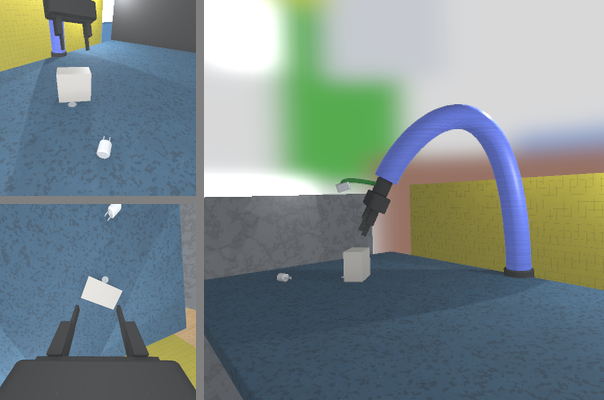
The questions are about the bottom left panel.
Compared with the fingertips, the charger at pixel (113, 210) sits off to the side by 4.1 centimetres to the right.
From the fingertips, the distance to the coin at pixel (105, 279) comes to 15.5 centimetres.
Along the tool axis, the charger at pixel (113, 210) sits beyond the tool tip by 21.0 centimetres.
